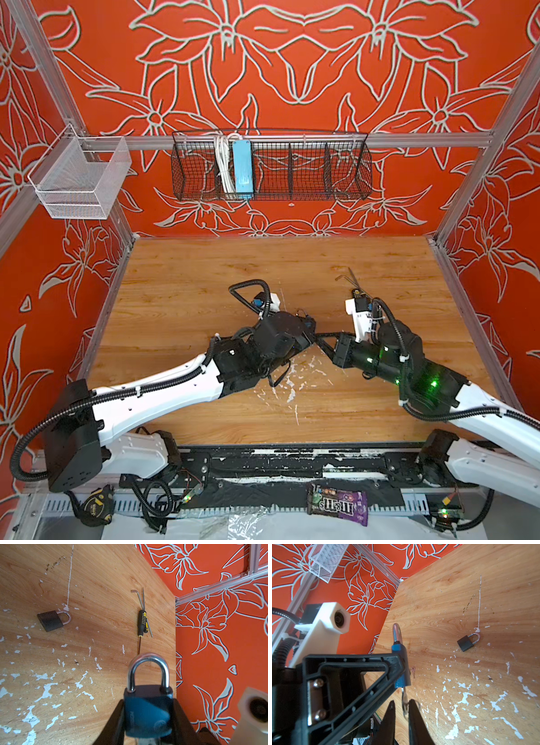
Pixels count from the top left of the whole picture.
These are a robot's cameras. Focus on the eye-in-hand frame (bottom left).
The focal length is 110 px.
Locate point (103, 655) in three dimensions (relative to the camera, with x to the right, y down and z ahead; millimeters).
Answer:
(-80, 28, 312)

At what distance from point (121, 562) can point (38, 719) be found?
44.7 cm

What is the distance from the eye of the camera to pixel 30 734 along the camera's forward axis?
8.30 inches

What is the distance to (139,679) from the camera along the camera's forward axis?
0.40 metres

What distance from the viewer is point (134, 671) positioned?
85 mm

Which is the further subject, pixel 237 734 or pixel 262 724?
pixel 237 734

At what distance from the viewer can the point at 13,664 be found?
20.6cm

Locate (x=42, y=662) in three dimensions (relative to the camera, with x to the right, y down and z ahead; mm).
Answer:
(-164, 30, 229)

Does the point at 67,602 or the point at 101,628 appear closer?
the point at 67,602

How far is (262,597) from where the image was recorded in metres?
0.45

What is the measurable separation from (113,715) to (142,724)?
0.02 meters

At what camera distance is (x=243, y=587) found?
0.51 m

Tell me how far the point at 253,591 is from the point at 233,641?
25.5 centimetres

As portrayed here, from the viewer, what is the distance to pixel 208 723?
513 mm

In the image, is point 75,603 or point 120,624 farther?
point 120,624

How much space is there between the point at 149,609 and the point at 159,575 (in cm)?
26.2

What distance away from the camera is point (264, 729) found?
9.2 centimetres
